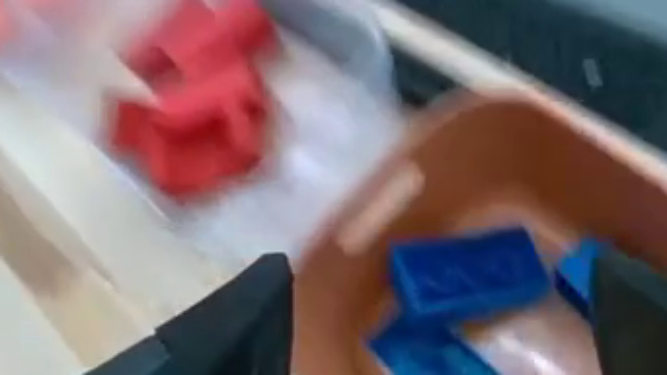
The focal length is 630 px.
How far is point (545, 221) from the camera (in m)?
0.297
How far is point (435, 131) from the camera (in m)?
0.252
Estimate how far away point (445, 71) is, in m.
0.329
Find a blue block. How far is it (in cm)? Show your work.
Location: (469, 276)
Edge pixels: (395, 286), (543, 265)
Span in the image = √((543 - 395)² + (286 - 265)²) = 149 px
True span ≈ 6.5 cm
Depth = focal length × true span / span in the image = 630 × 6.5 / 149 = 27.5 cm
